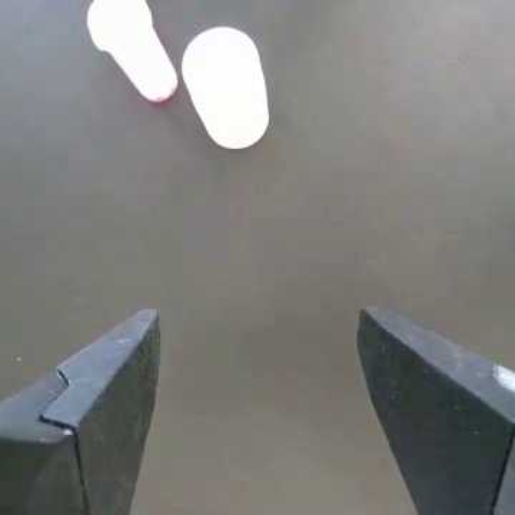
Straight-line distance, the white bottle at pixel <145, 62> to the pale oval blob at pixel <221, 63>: 50 mm.
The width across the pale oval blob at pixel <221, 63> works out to 32 mm.
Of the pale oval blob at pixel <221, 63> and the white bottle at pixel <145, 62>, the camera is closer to the pale oval blob.
